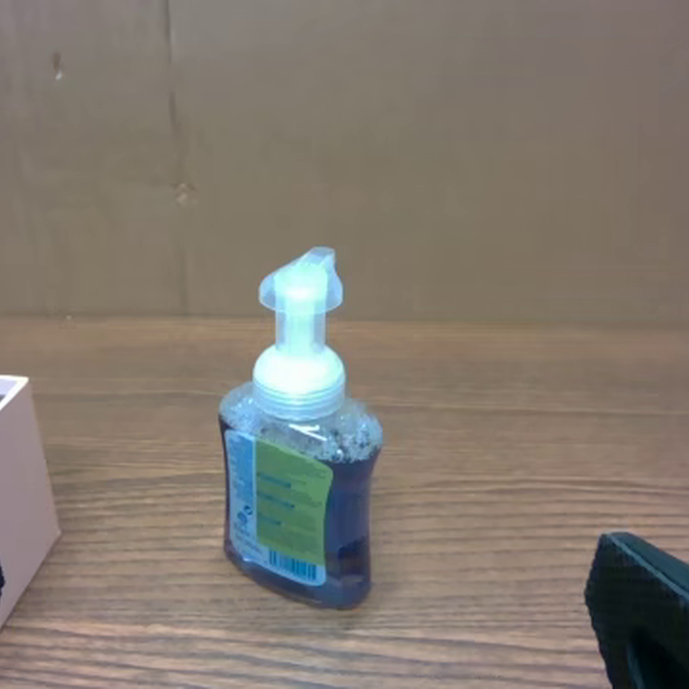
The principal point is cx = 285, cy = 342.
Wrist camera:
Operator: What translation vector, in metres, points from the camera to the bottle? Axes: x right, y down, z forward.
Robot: (0.007, 0.041, 0.276)
